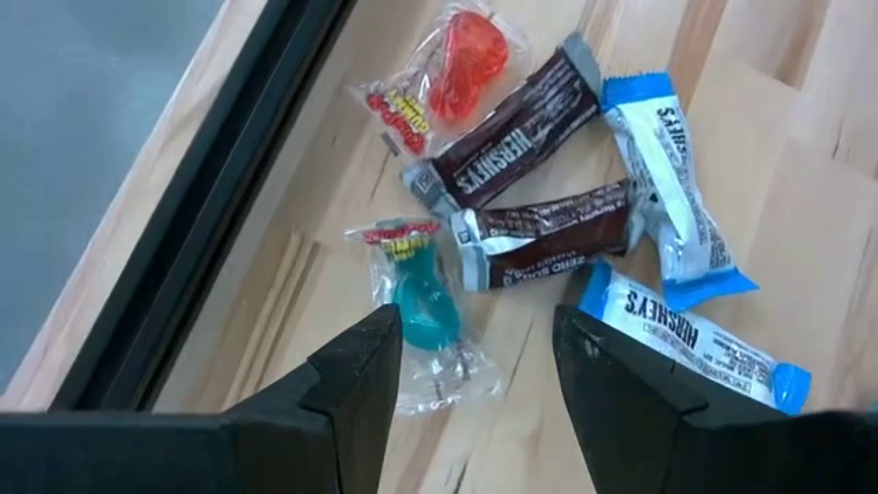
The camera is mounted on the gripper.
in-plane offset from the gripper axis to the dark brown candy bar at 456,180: 0.6 centimeters left / 2.5 centimeters up
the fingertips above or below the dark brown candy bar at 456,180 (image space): below
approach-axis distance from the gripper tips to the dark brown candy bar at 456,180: 5.9 centimeters
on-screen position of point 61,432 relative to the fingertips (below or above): below
